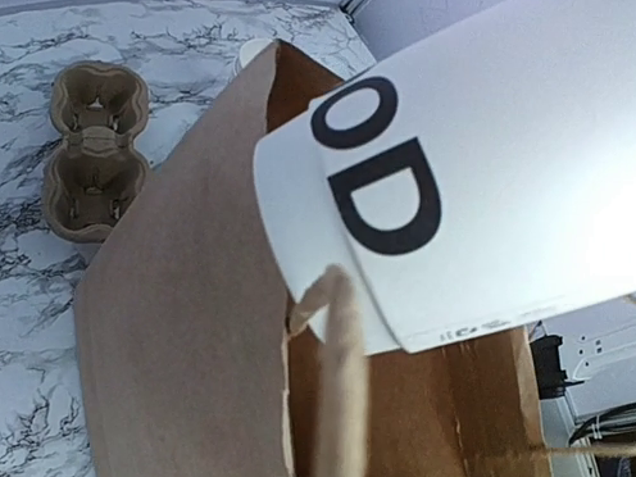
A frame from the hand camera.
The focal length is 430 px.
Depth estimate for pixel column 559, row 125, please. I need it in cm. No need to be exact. Its depth is about 7 centimeters.
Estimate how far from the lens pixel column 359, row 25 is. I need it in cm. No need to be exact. Close to 87 centimeters.
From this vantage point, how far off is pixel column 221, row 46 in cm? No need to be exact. About 59 centimeters from the camera.
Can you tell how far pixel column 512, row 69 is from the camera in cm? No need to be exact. I'd say 7 centimeters.
